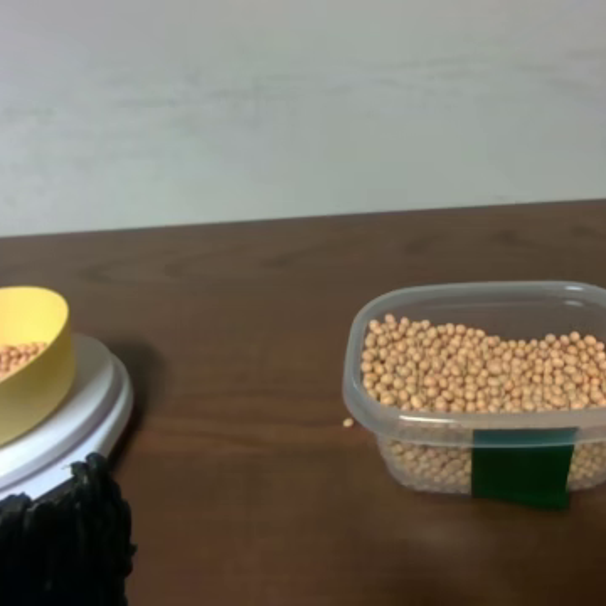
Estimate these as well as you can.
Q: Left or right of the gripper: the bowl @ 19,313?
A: left
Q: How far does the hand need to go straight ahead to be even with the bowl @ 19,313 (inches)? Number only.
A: 9.7
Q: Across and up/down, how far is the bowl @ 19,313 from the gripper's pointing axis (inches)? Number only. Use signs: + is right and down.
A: [-9.3, 3.4]
